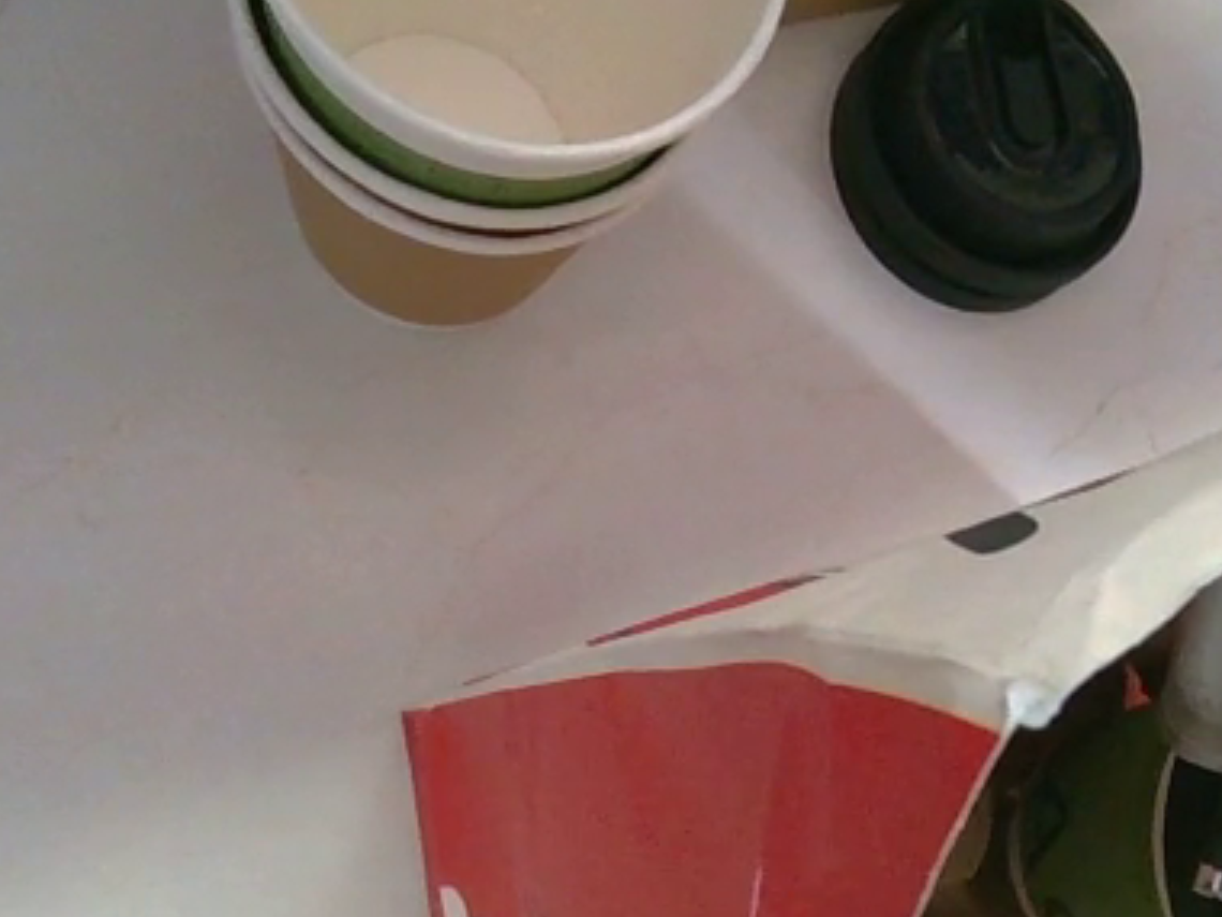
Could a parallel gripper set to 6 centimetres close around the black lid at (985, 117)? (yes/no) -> No.
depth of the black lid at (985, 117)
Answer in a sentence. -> It's about 33.4 centimetres away.
